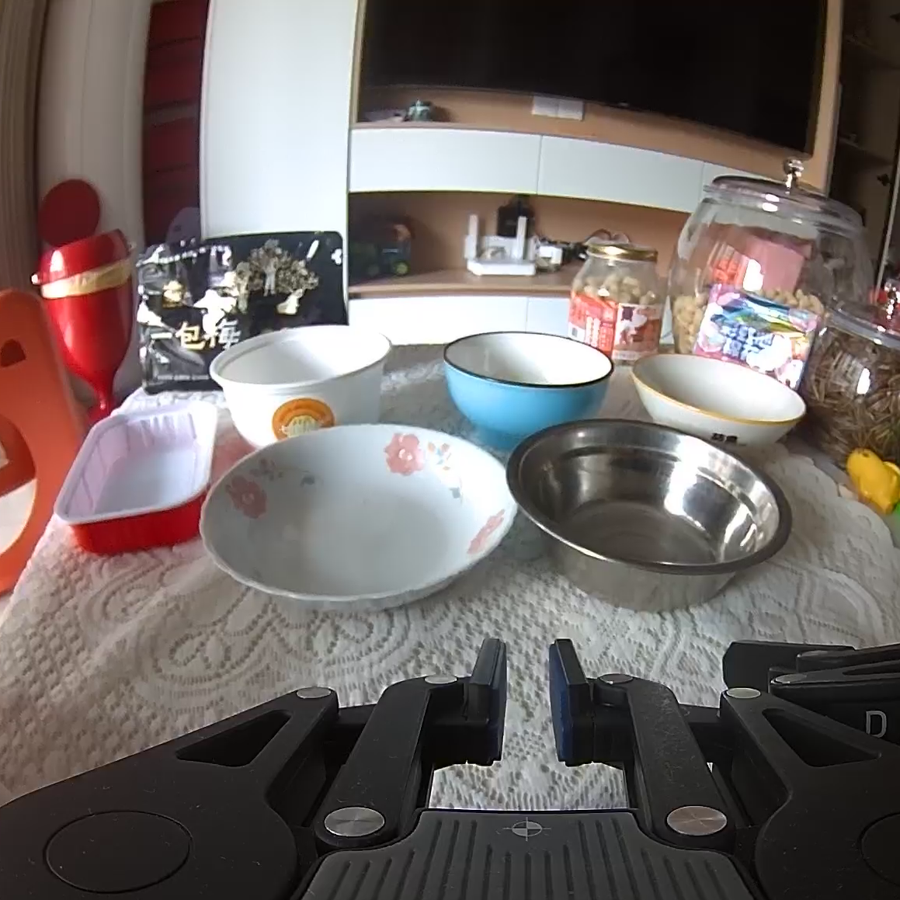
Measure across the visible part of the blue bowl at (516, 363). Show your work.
Actual size ~ 12.4 cm
Opposite edges: (448, 389), (606, 389)
Size in the image = 606 - 448 = 158 px
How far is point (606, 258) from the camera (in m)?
0.66
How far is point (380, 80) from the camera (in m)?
1.40
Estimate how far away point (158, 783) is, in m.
0.06
